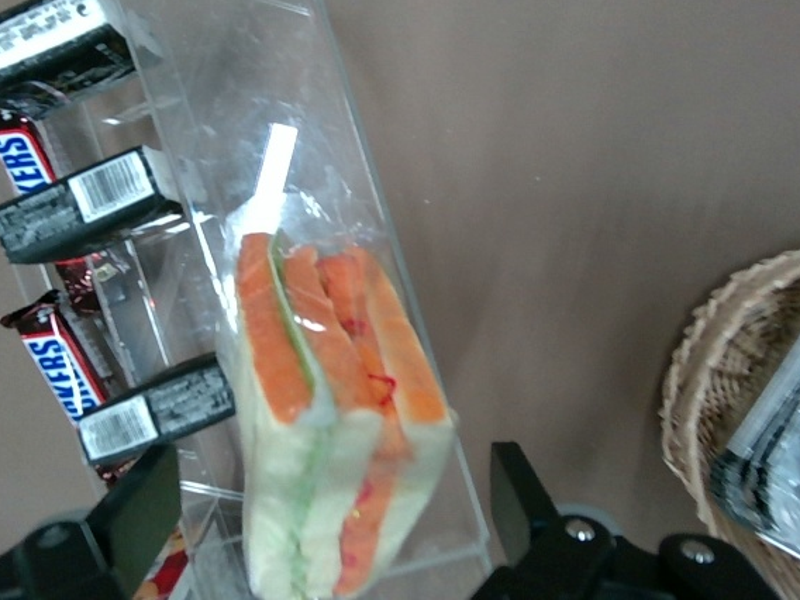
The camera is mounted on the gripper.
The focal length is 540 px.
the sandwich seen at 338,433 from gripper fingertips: 4.3 centimeters.
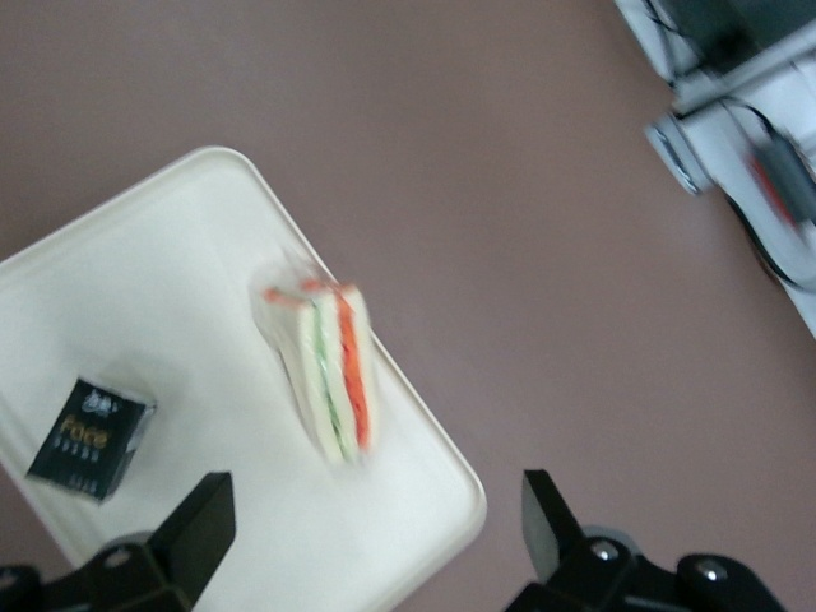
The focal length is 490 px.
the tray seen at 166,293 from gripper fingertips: 29.6 centimeters.
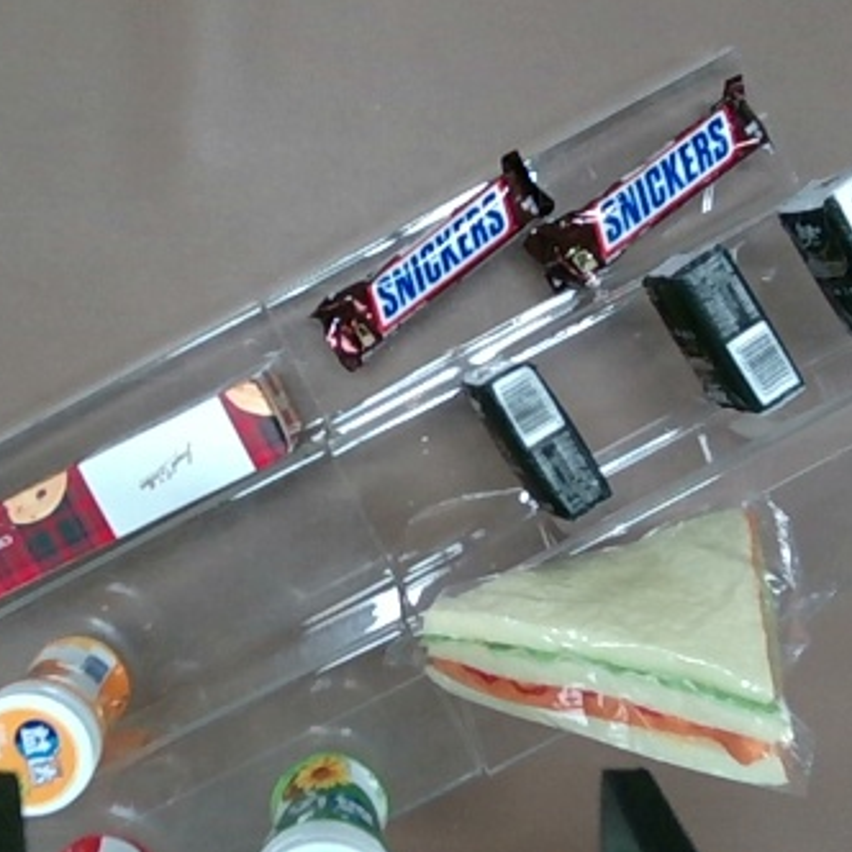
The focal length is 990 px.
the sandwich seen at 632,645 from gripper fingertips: 22.0 centimeters.
